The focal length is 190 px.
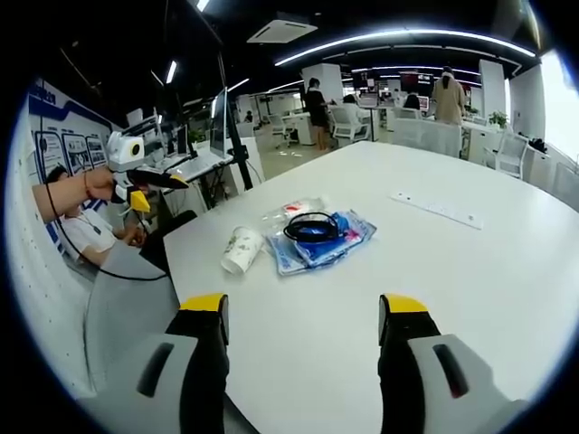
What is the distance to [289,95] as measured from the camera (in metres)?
5.14

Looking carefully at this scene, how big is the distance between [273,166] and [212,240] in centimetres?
310.0

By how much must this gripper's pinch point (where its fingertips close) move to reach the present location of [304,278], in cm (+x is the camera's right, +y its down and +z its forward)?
(-0.2, 6.6, 20.3)

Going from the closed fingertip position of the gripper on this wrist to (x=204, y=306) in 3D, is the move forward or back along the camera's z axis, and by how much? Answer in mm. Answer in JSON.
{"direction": "back", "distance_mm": 44}

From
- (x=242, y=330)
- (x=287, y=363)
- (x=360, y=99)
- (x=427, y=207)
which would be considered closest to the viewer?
(x=287, y=363)

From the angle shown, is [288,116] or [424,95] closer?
[424,95]

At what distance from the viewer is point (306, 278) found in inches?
12.91

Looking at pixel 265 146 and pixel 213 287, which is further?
pixel 265 146

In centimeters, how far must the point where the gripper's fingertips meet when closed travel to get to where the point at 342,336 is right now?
16.3

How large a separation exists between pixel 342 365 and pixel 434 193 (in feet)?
1.77

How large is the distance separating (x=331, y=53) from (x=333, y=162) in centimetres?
568.7

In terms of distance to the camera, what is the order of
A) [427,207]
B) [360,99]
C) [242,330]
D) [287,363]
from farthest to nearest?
[360,99], [427,207], [242,330], [287,363]

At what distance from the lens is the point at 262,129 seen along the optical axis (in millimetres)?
4998

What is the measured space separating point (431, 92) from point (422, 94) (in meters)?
0.18

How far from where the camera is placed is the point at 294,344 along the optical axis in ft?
0.73

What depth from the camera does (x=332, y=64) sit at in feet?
14.84

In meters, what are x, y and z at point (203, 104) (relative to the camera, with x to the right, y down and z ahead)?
(-2.810, -3.121, 4.451)

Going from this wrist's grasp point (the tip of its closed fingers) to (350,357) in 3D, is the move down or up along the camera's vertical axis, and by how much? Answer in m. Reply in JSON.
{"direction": "down", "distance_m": 0.141}

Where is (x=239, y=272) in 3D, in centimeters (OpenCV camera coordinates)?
(-12.1, 12.5, 35.9)

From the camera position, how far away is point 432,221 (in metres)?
0.38

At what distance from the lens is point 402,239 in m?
0.36

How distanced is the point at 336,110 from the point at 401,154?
2.48 metres

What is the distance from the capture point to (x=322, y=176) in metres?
0.71

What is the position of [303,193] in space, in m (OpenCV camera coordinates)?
(0.015, -0.058, 0.617)

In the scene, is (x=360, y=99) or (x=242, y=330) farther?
(x=360, y=99)

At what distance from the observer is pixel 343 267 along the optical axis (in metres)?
0.34

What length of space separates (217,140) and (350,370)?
76.4cm
